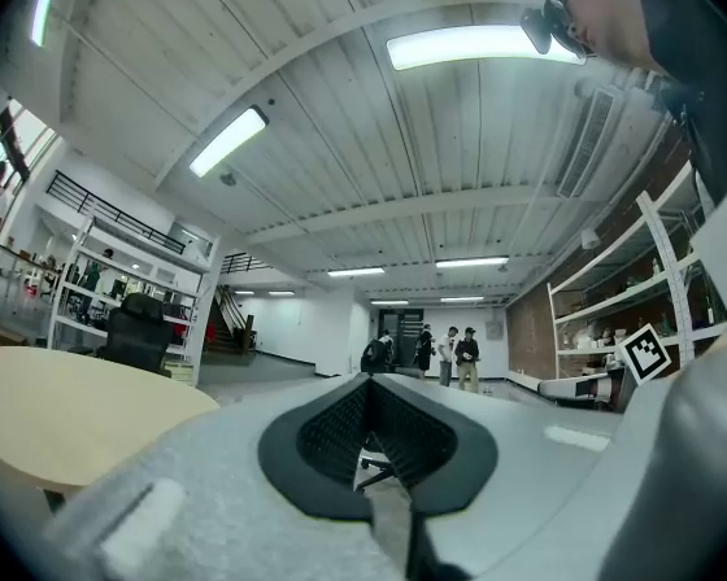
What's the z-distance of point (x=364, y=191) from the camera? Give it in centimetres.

About 226.0 cm from the camera.

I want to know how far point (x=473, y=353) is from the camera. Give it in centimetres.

373.0 cm or so.

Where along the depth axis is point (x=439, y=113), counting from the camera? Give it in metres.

1.204 m, roughly.

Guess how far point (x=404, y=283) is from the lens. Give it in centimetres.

Looks like 539.7 cm.

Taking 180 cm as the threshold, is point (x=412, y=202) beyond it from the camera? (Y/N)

Y

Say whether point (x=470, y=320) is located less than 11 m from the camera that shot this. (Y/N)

Y

